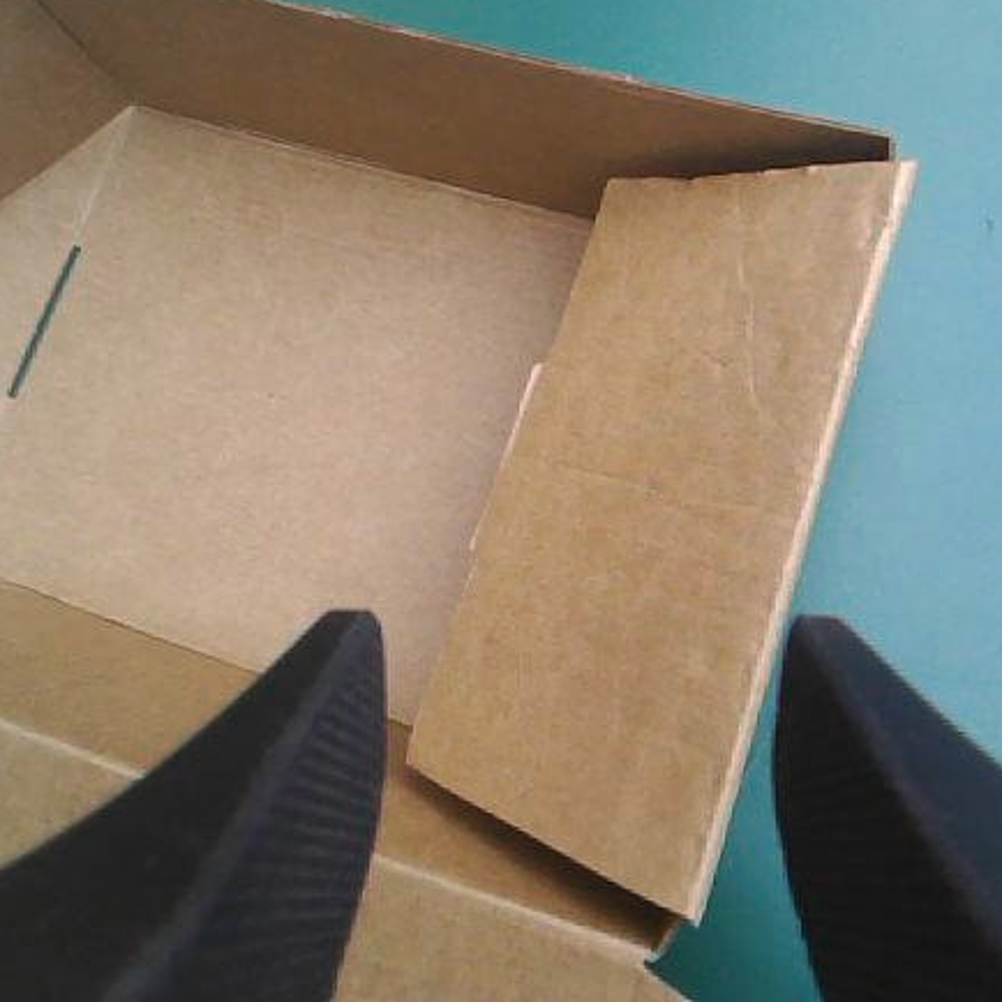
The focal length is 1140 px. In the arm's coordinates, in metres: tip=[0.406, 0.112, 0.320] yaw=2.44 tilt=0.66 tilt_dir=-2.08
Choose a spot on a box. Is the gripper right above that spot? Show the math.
Box: at (259, 315)
Going straight down, the gripper lands at: (662, 711)
Offset right in the image ≈ -0.147 m
Offset up in the image ≈ 0.134 m
Image right, in the arm's axes = (cos(yaw), sin(yaw)) = (cos(2.44), sin(2.44)) = (-0.764, 0.645)
Image up, in the arm's axes = (-sin(yaw), cos(yaw)) = (-0.645, -0.764)
Move = offset right × image right + offset up × image up = -0.147 × (-0.764, 0.645) + 0.134 × (-0.645, -0.764) = (0.026, -0.197) m
Goal = tip + move = (0.406, 0.112) + (0.026, -0.197) = (0.432, -0.085) m
Length of the move = √(0.026² + (-0.197)²) = 0.199 m
Lined up (within 0.02 m)? 0.199 ≥ 0.02, so no
